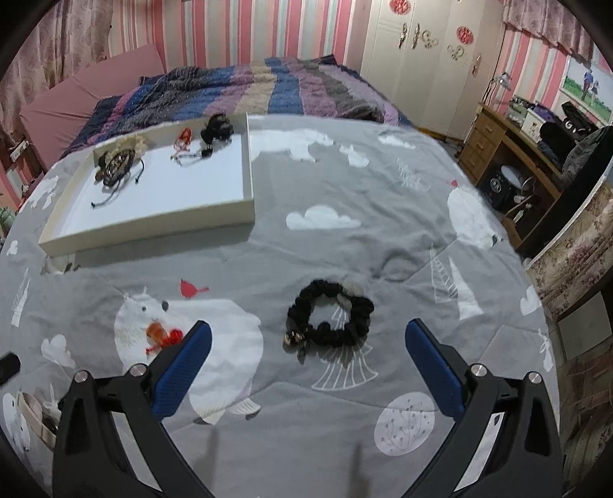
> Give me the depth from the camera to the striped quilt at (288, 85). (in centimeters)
120.4 centimeters
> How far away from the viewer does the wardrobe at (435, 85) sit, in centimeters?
173.8 centimeters
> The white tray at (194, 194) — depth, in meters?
0.268 meters
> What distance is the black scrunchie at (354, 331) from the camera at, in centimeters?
17.3 centimeters
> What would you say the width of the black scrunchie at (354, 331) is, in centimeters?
6.7 centimeters
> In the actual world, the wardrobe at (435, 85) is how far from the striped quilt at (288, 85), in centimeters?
171.0 centimeters
